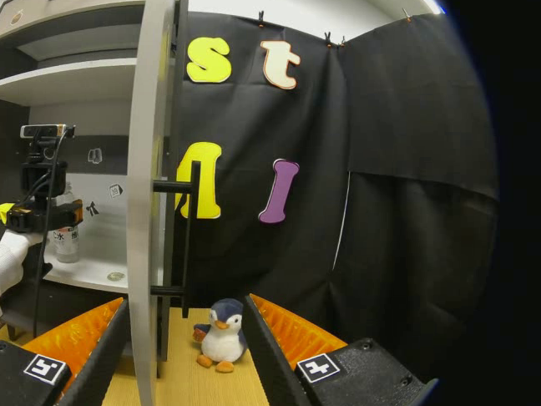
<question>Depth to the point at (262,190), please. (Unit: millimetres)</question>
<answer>1167 mm.</answer>
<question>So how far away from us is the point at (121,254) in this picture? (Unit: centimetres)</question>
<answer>61.5 cm.</answer>
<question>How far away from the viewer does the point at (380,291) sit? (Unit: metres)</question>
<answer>1.175 m.</answer>
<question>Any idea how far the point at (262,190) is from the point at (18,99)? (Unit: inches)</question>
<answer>38.3 in.</answer>
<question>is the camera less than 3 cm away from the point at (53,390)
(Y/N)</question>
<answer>N.</answer>
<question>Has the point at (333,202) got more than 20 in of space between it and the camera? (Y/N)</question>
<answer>Y.</answer>
